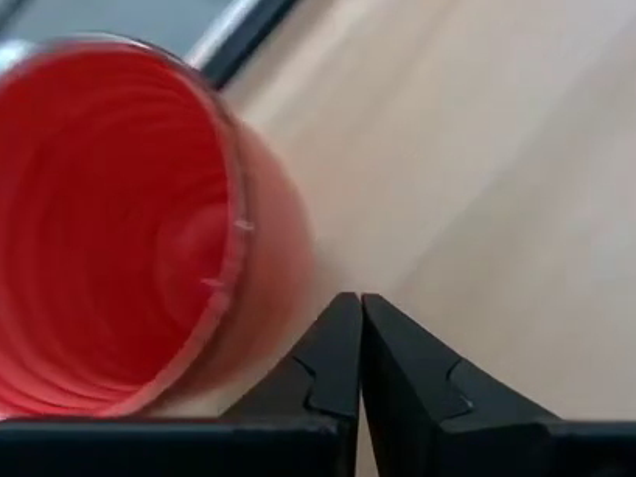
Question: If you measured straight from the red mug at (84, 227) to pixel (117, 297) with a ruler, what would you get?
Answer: ~2.4 centimeters

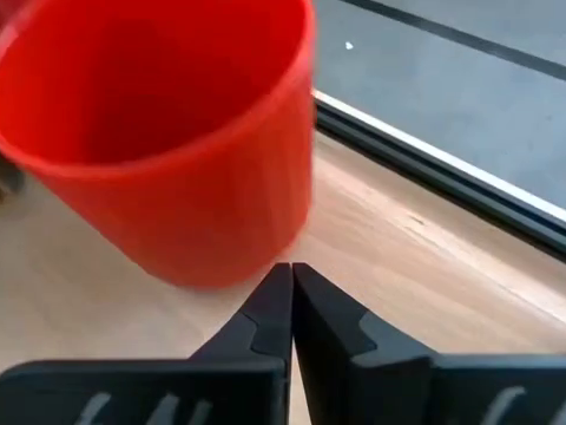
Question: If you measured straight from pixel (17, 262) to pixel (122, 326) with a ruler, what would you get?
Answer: ~13.5 centimeters

